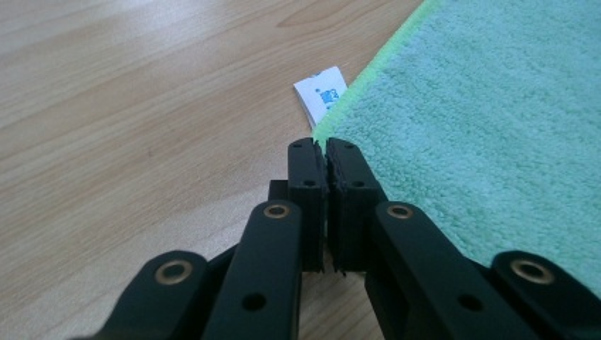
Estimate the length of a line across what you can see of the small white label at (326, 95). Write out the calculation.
Real size ≈ 2.0 cm
Edge pixels: (303, 106), (346, 87)
Size in pixels = √((346 - 303)² + (106 - 87)²) = 47 px
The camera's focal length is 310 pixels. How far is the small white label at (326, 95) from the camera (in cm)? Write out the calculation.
Depth = focal length · real size / size in pixels = 310 · 2.0 / 47 = 13.2 cm
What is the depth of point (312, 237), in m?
0.08
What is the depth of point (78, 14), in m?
0.14
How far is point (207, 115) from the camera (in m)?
0.12
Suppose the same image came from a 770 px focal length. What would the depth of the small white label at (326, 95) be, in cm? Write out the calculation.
Depth = focal length · real size / size in pixels = 770 · 2.0 / 47 = 32.8 cm
